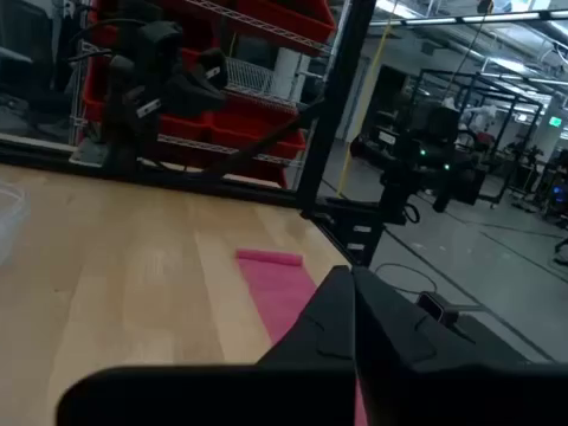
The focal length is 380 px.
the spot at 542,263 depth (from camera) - 370.1 cm.
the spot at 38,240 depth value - 42.8 cm.
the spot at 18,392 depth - 26.4 cm.
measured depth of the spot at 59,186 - 56.9 cm.
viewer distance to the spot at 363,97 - 466.0 cm.
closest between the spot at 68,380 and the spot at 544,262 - The spot at 68,380.
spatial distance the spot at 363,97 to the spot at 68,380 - 478.0 cm.
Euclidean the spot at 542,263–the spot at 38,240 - 441.8 cm.
